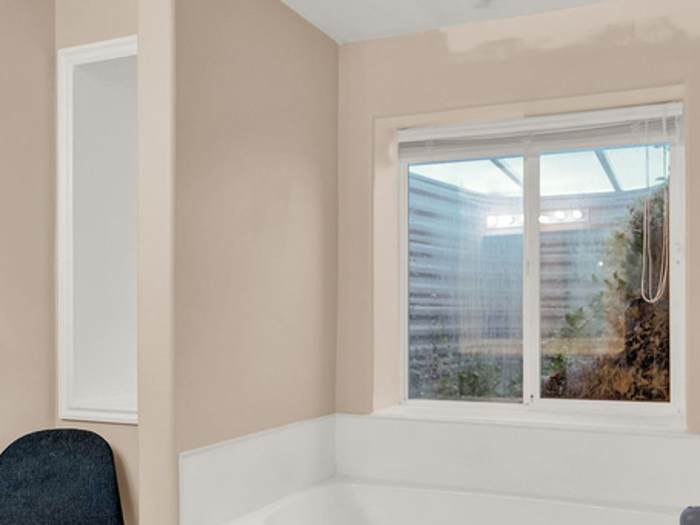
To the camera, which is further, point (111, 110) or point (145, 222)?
point (111, 110)

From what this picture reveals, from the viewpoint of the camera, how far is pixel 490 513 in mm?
2457

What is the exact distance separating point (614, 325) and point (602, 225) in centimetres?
42

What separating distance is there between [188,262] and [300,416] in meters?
0.84

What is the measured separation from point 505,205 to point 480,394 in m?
0.85

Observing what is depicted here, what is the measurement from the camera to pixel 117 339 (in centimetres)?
281

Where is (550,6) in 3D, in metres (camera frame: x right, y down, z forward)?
(0.79, -0.99, 2.52)

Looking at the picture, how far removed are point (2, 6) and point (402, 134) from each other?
149cm

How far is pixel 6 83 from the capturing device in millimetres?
2566

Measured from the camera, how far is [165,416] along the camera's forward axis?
212 cm

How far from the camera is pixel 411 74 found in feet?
9.38

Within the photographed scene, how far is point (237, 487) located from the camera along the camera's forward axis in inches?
91.7

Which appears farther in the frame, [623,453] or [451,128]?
[451,128]

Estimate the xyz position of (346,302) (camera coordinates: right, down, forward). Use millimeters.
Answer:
(15, 181, 2945)

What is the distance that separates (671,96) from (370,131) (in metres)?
1.26

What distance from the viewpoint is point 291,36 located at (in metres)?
2.71

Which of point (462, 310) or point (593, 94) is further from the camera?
point (462, 310)

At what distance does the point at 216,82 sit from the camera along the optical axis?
91.6 inches

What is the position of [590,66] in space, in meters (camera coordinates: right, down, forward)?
(0.94, -0.76, 2.46)

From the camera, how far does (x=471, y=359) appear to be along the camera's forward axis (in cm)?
290

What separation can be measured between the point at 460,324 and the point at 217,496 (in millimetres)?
1263
